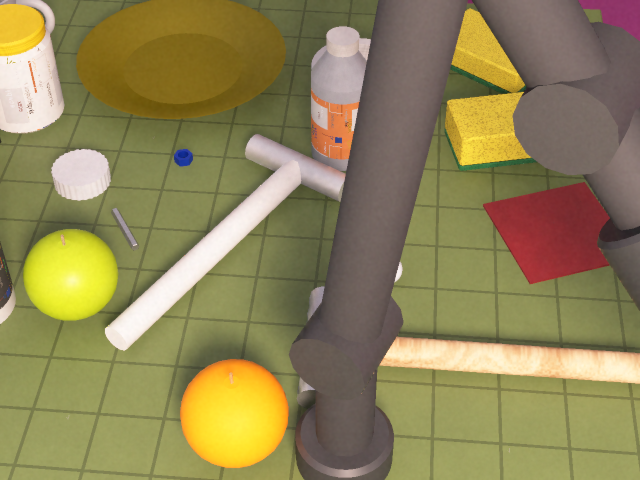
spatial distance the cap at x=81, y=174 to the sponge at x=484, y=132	388 mm.
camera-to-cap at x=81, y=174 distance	1059 mm.
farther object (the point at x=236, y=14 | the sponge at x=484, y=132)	The point at x=236, y=14.
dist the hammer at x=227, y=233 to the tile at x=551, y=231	298 mm.
